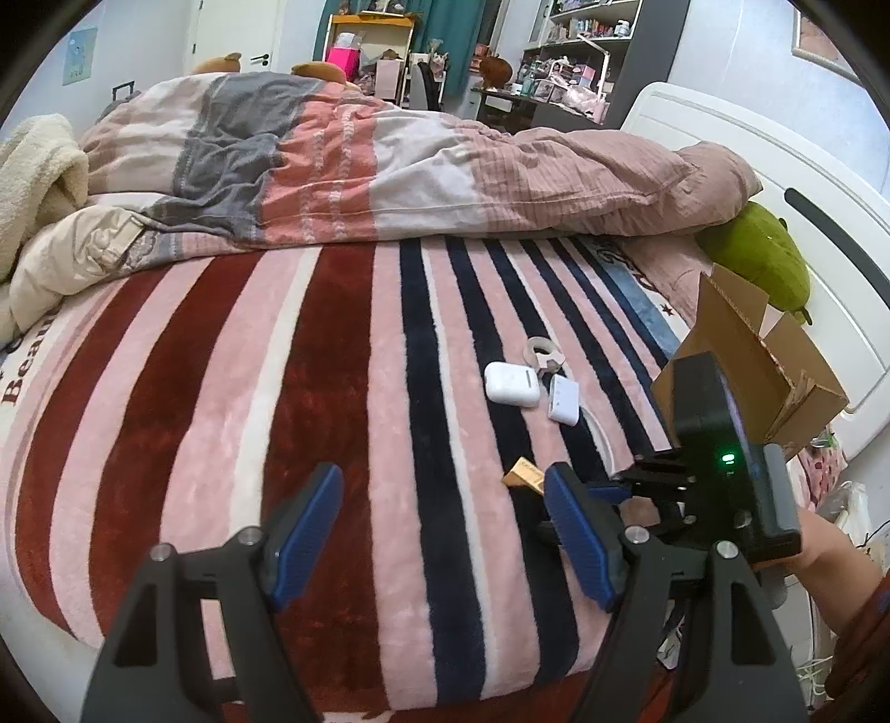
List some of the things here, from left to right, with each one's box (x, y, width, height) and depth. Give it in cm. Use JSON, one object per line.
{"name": "striped comforter", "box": [0, 237, 685, 486], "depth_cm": 21.9}
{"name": "white power adapter", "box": [484, 361, 56, 47], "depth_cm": 29.9}
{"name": "small tan box", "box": [502, 457, 42, 38], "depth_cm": 23.8}
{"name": "white power adapter", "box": [547, 374, 33, 52], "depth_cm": 29.5}

